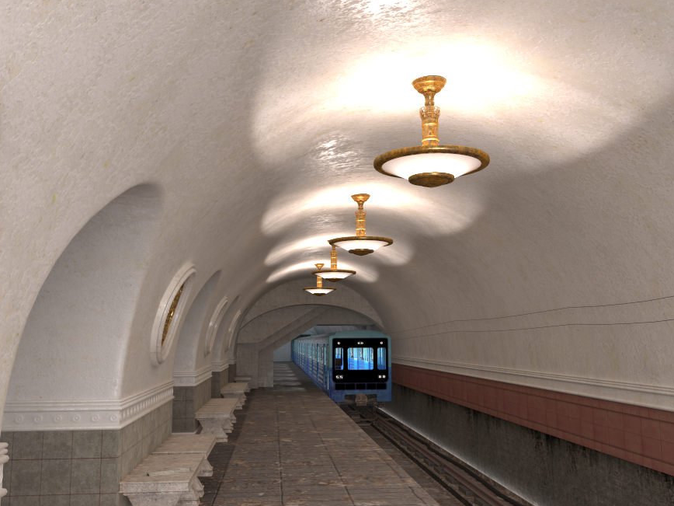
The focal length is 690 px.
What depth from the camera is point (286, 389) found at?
25.2 m

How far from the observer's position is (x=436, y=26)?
500cm

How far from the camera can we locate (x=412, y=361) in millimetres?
20838

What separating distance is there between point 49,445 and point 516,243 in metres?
6.65

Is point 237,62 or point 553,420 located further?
point 553,420

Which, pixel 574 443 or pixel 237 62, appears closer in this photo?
pixel 237 62

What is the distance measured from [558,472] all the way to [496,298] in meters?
3.09

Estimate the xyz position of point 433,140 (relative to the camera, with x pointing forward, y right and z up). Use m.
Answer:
(5.97, 0.84, 0.98)

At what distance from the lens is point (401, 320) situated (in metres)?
21.3

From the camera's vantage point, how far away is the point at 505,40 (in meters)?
5.23

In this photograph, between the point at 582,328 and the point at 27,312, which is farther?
the point at 582,328

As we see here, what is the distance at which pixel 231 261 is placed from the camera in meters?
11.3

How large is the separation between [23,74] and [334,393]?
21459 millimetres

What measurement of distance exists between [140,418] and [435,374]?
11.9 meters

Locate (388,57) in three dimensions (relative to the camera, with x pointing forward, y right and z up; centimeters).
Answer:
(546, 41, 155)

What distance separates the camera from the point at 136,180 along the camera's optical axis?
4.44 m

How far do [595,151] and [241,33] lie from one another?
397cm

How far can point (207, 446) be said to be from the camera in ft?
26.9

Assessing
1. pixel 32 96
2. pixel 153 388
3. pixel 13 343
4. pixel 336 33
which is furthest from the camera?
pixel 153 388

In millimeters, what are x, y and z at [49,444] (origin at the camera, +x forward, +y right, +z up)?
(6043, -2510, -1673)

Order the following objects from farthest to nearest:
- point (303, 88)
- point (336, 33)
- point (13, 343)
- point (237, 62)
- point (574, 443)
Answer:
1. point (574, 443)
2. point (303, 88)
3. point (336, 33)
4. point (237, 62)
5. point (13, 343)

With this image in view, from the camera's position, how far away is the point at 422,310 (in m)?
18.0

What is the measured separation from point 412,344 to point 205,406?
8.75m
